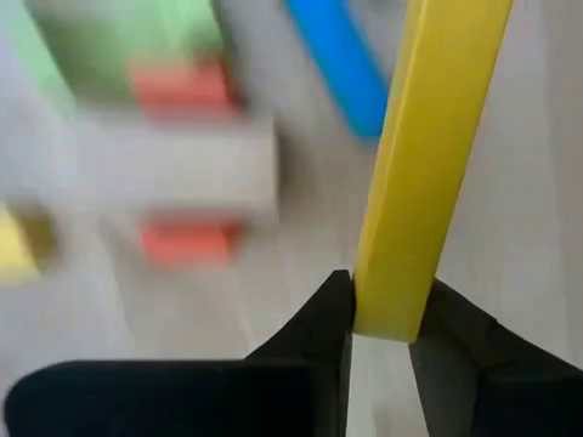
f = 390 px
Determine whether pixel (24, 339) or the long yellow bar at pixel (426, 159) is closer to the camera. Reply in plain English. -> The long yellow bar at pixel (426, 159) is the nearer one.
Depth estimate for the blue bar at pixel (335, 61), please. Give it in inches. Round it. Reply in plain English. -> It's 5 in away.
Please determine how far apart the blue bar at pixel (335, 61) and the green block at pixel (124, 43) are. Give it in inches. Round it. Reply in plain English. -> Straight line: 3 in.
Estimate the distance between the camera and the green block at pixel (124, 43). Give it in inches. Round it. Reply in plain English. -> Approximately 6 in.
